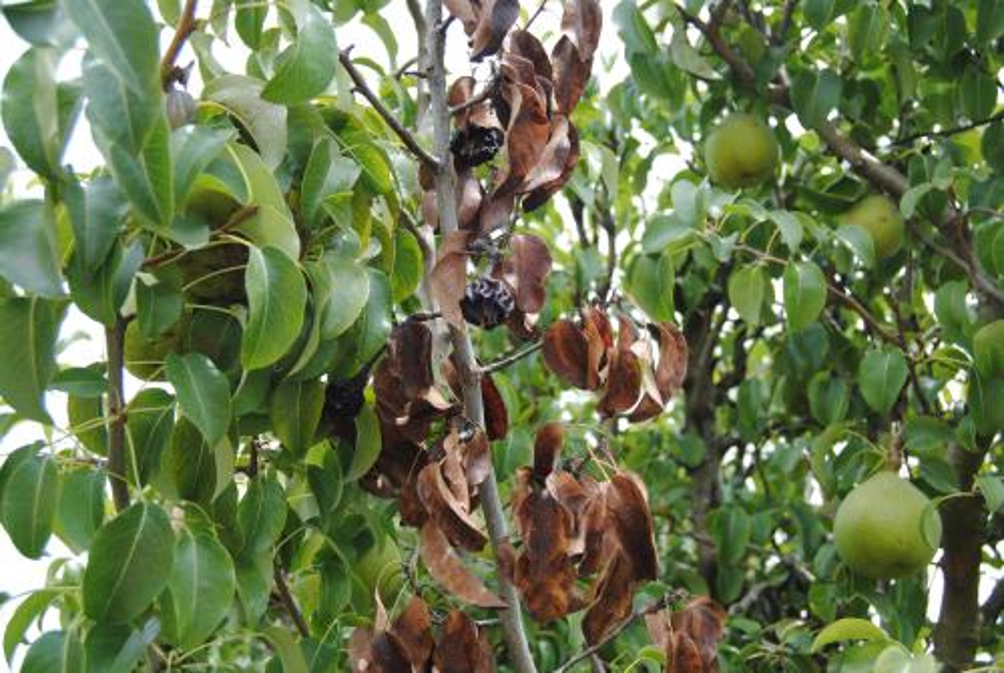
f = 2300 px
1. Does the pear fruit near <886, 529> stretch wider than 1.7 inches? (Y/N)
Y
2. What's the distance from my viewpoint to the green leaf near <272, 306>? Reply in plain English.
About 42.2 inches from the camera.
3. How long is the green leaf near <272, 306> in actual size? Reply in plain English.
Looks like 2.2 inches.
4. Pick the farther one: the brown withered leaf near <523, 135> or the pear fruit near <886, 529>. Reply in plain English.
The pear fruit is farther.
